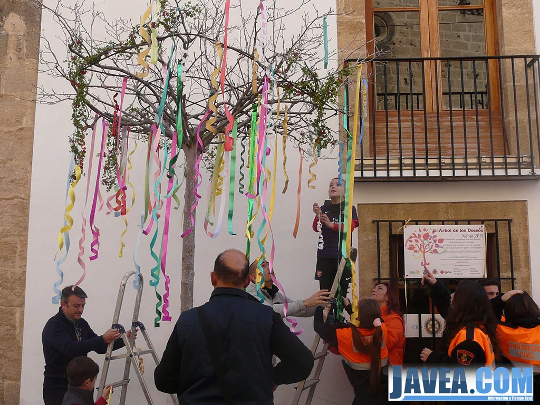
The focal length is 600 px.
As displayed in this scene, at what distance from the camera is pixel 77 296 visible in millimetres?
4461

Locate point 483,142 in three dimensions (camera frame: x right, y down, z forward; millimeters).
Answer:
(2064, -579, 5770)

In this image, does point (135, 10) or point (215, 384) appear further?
point (135, 10)

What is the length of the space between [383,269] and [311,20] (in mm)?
2493

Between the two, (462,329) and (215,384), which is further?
(462,329)

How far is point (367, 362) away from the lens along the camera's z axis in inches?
167

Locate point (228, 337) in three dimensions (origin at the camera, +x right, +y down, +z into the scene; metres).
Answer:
(-0.18, 0.59, 2.59)

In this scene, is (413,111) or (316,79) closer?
(316,79)

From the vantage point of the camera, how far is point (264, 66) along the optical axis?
4.05 meters

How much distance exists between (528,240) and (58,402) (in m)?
4.14

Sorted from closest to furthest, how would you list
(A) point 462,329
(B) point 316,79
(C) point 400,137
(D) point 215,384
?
(D) point 215,384, (A) point 462,329, (B) point 316,79, (C) point 400,137

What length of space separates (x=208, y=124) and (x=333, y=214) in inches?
63.4

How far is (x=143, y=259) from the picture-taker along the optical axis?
555 centimetres

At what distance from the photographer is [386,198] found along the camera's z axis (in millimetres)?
5445

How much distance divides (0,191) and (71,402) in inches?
113

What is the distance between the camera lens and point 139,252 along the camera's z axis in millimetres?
5590

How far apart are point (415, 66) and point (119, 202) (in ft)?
14.1

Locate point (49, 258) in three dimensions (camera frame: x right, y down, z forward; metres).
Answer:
(-2.08, 0.52, 5.61)

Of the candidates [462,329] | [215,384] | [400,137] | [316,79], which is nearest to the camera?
[215,384]

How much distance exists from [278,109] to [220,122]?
23.0 inches

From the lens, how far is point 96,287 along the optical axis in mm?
5531

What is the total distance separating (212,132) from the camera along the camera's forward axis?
440 centimetres

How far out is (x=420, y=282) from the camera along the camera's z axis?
17.5ft
